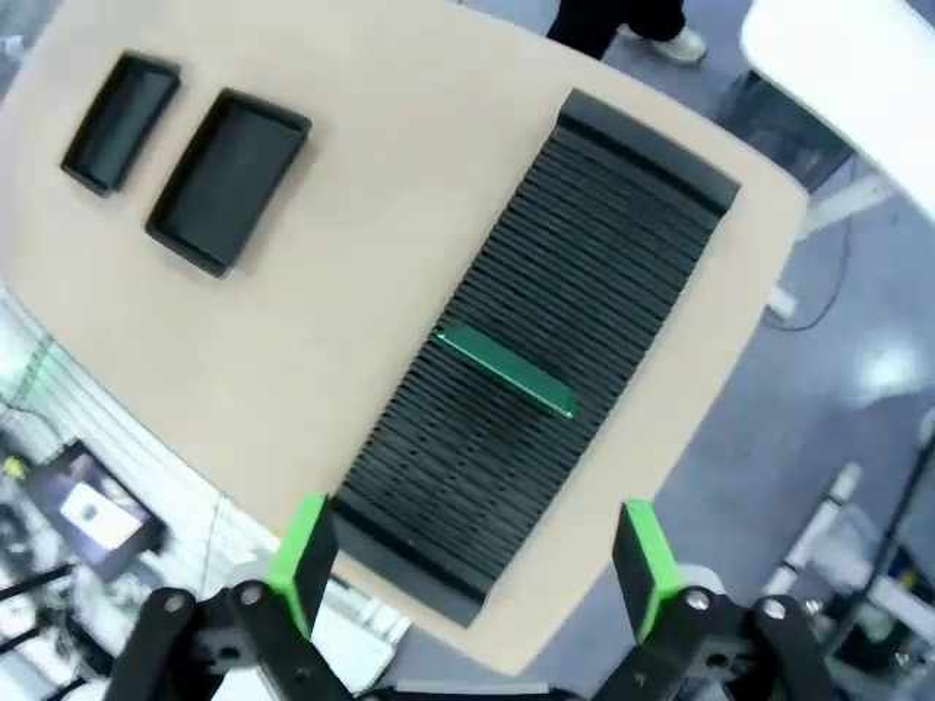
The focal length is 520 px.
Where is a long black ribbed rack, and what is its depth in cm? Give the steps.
Location: (566, 295)
Opposite edges: (444, 311), (610, 409)
Size in the image = √((610 − 444)² + (409 − 311)²) = 193 px
Actual size ≈ 17.5 cm
Depth = focal length × actual size / size in the image = 520 × 17.5 / 193 = 47.2 cm
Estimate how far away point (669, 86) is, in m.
1.288
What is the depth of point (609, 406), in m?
0.458
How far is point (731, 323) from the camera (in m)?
0.462
